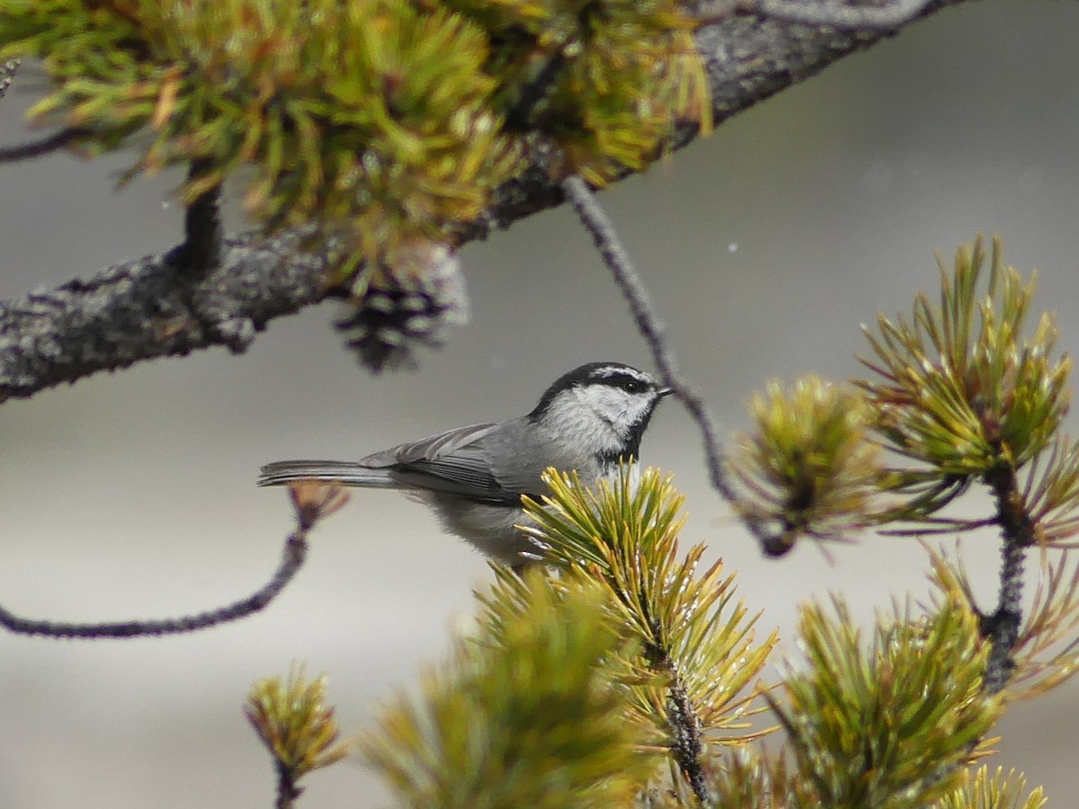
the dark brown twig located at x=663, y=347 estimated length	11.9 centimeters
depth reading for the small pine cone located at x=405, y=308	54.7 centimeters
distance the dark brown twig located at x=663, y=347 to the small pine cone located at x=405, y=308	13.5 centimeters
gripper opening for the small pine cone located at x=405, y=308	3.1 centimeters
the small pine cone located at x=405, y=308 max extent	4.7 centimeters
